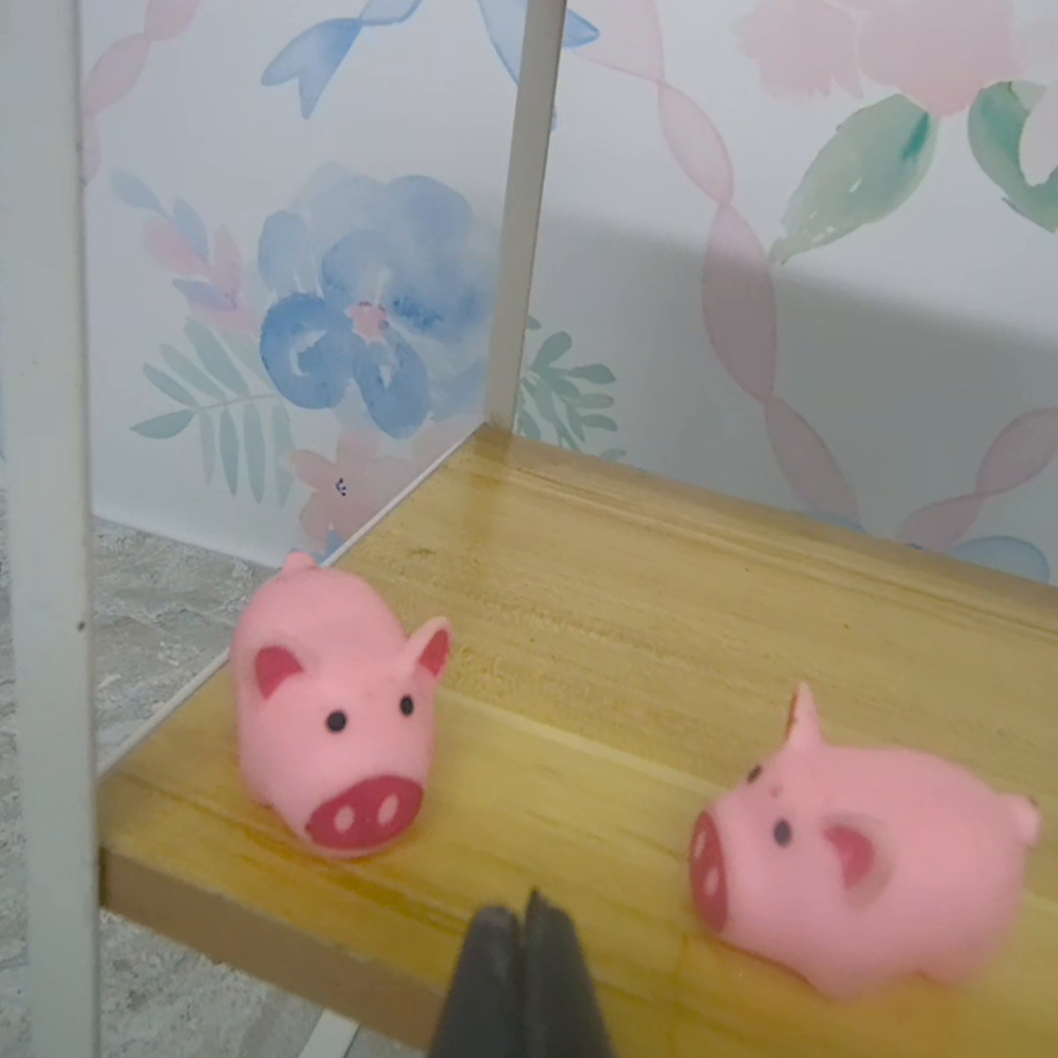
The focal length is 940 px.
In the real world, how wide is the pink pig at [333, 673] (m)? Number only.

0.030

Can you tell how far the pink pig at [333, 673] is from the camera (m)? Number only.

0.141

